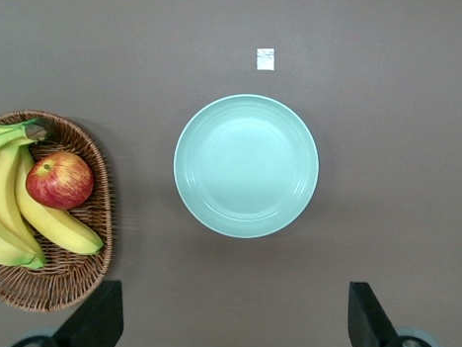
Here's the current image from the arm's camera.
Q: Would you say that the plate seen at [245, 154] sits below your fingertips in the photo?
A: no
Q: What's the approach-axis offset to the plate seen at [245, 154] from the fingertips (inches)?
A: approximately 15.0 inches
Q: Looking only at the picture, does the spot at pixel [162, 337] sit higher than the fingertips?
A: no
